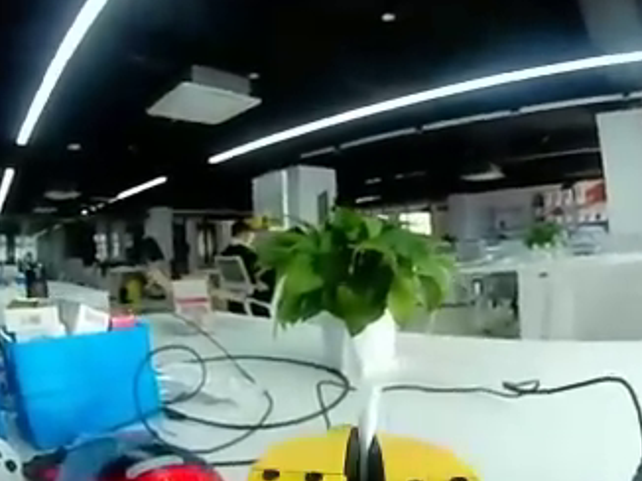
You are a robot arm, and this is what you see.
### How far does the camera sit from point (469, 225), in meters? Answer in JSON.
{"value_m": 5.000}

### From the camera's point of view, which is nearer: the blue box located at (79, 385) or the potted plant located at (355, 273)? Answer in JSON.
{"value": "blue box"}

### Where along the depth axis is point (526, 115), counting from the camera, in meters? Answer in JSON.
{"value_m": 4.260}

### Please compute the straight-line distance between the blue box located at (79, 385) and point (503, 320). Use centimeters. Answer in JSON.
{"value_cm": 364.6}

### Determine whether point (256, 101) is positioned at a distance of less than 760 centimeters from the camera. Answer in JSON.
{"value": true}

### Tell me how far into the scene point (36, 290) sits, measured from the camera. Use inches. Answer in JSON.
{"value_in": 39.9}

